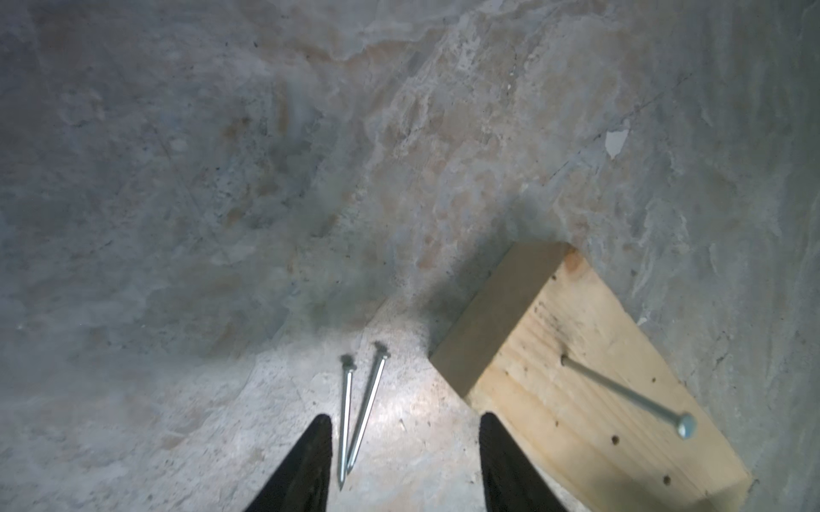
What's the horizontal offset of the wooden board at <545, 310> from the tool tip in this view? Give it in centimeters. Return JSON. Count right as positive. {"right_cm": 6.0}
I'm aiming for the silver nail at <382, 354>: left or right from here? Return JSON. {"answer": "left"}
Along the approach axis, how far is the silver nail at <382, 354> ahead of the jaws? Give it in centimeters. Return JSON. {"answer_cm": 4.3}
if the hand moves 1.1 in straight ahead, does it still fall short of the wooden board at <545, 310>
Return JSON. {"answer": true}
